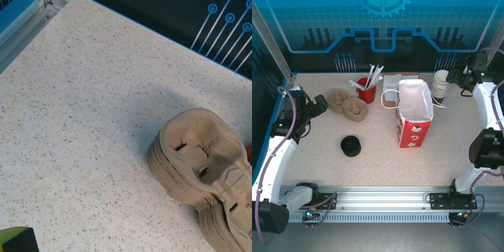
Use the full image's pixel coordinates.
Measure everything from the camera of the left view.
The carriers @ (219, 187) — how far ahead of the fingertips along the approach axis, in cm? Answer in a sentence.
For the fingertips to be even with the carriers @ (219, 187), the arm must advance 18.0 cm.
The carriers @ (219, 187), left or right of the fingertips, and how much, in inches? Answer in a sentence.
The lateral shift required before the jaws line up with the carriers @ (219, 187) is 2.8 in right.
